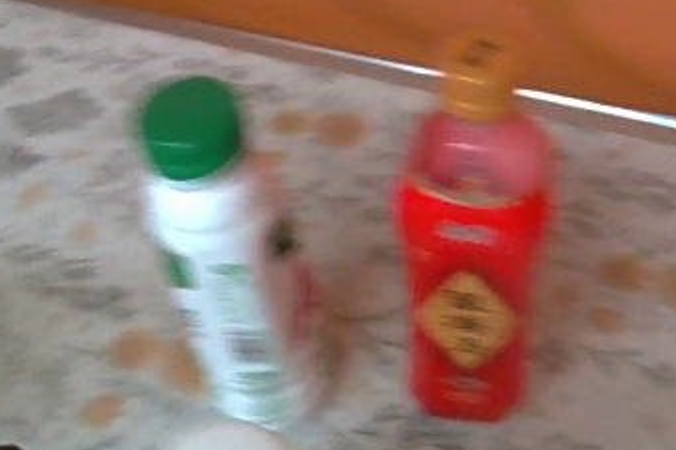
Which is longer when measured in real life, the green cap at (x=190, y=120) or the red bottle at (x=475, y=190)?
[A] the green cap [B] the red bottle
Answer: [B] the red bottle
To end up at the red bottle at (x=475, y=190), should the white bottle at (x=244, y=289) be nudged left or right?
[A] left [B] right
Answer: [B] right
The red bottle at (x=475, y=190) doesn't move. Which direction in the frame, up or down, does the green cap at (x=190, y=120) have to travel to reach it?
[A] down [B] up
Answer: [A] down
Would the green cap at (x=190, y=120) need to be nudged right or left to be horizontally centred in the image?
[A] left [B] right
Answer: [B] right
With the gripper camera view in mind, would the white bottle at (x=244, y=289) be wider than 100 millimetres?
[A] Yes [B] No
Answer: [B] No
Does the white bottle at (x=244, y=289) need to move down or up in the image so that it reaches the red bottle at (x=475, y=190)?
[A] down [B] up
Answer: [B] up
